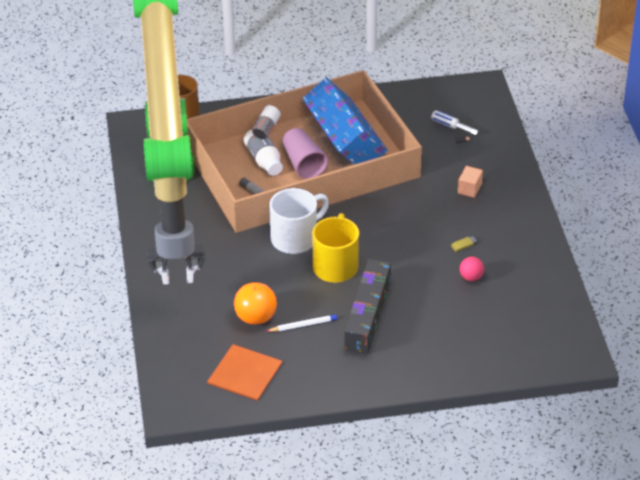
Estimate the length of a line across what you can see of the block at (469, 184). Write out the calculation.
Physical size ≈ 5.2 cm
Edge pixels: (467, 194), (473, 168)
Size in pixels = sqrt((473 - 467)^2 + (194 - 168)^2) = 27 px
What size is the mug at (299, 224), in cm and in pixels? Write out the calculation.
Physical size ≈ 11.6 cm
Edge pixels: (299, 189), (299, 252)
Size in pixels = 252 - 189 = 63 px
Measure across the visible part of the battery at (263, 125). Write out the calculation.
Physical size ≈ 6.6 cm
Edge pixels: (257, 137), (274, 108)
Size in pixels = sqrt((274 - 257)^2 + (137 - 108)^2) = 34 px
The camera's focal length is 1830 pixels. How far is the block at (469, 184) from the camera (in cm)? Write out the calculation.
Distance from the camera = focal length * physical size / size in pixels = 1830 * 5.2 / 27 = 352.4 cm
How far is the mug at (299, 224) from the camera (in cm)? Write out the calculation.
Distance from the camera = focal length * physical size / size in pixels = 1830 * 11.6 / 63 = 337.0 cm
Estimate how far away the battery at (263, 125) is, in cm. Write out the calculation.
Distance from the camera = focal length * physical size / size in pixels = 1830 * 6.6 / 34 = 355.2 cm
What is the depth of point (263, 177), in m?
3.493
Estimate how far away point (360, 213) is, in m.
3.420
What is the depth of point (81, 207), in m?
4.465
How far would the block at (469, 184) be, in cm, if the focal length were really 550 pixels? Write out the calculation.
Distance from the camera = focal length * physical size / size in pixels = 550 * 5.2 / 27 = 105.9 cm
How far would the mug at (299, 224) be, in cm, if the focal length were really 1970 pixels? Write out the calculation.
Distance from the camera = focal length * physical size / size in pixels = 1970 * 11.6 / 63 = 362.7 cm
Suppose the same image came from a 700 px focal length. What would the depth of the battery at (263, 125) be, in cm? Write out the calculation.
Distance from the camera = focal length * physical size / size in pixels = 700 * 6.6 / 34 = 135.9 cm
